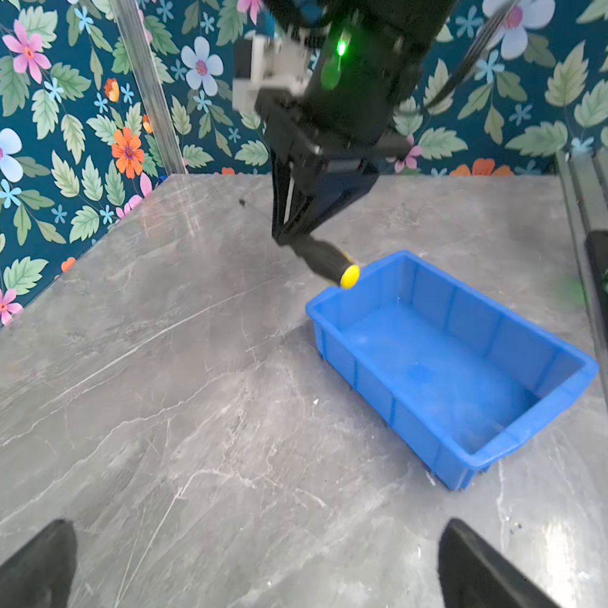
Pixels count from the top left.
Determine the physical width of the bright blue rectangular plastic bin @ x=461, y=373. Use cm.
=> 14.1 centimetres
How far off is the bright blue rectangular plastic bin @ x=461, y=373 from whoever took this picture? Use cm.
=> 35.5 centimetres
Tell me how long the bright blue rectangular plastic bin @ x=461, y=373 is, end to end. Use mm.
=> 210 millimetres
